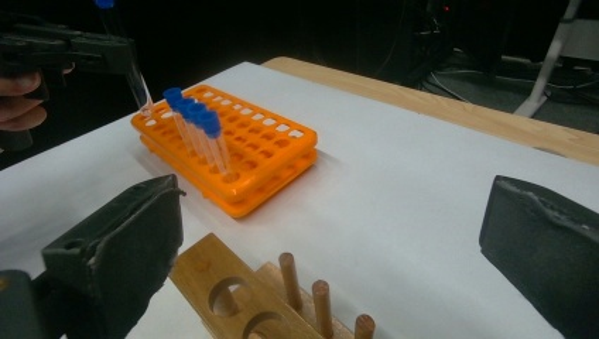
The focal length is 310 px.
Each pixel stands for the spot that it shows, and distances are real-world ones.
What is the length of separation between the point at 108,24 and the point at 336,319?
0.281 metres

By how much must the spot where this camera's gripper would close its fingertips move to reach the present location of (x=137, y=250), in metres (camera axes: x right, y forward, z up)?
(-0.044, -0.045, -0.011)

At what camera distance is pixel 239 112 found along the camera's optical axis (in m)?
0.389

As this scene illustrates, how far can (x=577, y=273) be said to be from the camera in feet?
0.197

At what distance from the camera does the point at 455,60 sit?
1.990 meters

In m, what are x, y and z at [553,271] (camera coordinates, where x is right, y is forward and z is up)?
(0.054, 0.065, -0.022)

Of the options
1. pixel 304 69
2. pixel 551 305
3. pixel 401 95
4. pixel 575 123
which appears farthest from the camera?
pixel 575 123

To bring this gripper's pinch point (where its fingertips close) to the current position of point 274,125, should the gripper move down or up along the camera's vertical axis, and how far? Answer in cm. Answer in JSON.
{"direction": "up", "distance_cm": 5.7}

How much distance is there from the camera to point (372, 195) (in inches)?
12.53

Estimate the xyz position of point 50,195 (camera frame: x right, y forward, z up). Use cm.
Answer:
(-31.3, 38.4, -3.4)

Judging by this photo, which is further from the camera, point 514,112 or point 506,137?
point 514,112

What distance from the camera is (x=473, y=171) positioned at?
32.6 centimetres

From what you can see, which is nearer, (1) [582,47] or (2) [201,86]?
(2) [201,86]

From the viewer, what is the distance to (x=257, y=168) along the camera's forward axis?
29.9 centimetres

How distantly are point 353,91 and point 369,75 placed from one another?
121.6 centimetres

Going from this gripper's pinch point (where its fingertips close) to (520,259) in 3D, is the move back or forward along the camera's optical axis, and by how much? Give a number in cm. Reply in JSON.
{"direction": "back", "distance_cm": 4.0}

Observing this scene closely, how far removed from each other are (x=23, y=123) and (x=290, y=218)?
252 mm

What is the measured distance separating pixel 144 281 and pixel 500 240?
0.286ft

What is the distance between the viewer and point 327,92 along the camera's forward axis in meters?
0.506

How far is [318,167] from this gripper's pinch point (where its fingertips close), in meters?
0.251

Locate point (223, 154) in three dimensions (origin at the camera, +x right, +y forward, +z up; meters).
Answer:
(-0.066, 0.272, 0.013)

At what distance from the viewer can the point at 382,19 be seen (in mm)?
1446

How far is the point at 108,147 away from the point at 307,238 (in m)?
0.350

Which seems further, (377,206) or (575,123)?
(575,123)

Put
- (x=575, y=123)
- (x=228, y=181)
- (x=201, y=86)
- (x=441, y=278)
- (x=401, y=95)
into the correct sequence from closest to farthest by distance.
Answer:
1. (x=441, y=278)
2. (x=228, y=181)
3. (x=201, y=86)
4. (x=401, y=95)
5. (x=575, y=123)

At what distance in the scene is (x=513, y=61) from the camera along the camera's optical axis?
1878 mm

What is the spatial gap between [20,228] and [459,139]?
521mm
